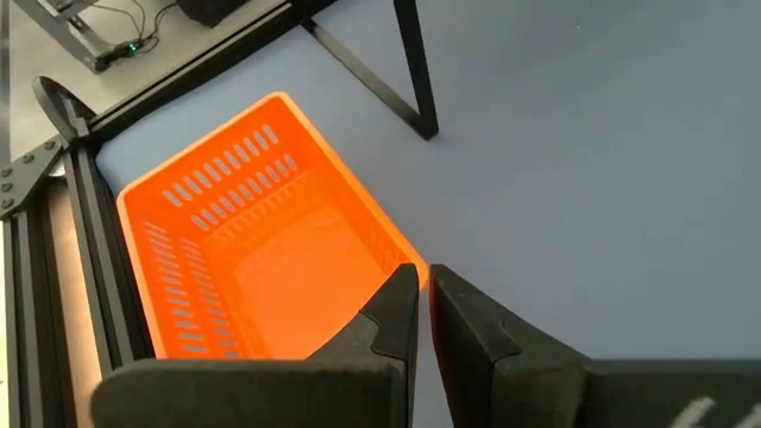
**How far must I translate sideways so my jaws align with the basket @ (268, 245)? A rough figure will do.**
Left by 8 centimeters.

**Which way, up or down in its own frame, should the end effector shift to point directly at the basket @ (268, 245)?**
Down.

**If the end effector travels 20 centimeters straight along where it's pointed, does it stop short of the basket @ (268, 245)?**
Nope.

